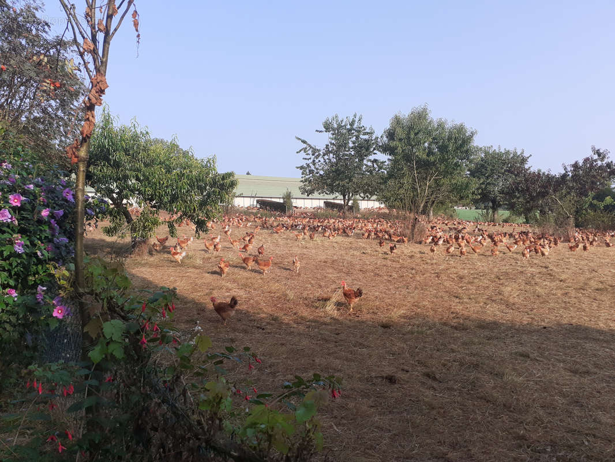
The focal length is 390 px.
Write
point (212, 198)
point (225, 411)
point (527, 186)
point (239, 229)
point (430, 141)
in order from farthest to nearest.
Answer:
point (430, 141) > point (527, 186) > point (239, 229) > point (212, 198) > point (225, 411)

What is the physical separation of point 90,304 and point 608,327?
7.91 meters

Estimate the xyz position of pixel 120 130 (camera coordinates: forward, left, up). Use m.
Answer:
(10.30, 4.99, 2.68)

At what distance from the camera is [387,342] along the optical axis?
579 centimetres

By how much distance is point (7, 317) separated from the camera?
10.9ft

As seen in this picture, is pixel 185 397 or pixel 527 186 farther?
pixel 527 186

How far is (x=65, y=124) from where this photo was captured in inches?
516

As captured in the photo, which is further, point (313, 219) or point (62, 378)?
point (313, 219)

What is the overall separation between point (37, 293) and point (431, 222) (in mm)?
27516

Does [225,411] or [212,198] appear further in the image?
[212,198]

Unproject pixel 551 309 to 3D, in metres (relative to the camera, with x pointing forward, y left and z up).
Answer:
(7.74, -4.90, -1.58)

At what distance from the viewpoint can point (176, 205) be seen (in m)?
10.6

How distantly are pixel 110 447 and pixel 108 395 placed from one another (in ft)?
0.91

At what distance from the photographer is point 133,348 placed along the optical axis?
2.05 meters

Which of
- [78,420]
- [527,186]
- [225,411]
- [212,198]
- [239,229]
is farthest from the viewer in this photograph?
[527,186]

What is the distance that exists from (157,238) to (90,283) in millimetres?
10375

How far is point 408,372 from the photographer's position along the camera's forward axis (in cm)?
477

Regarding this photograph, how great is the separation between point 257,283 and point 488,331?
17.4ft

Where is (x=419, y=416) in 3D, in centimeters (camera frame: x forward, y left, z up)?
(381, -110, -182)

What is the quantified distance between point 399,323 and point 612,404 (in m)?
3.11

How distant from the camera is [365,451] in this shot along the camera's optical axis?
325 centimetres

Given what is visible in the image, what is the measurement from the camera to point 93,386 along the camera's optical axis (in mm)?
2047

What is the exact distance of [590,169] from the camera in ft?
91.9
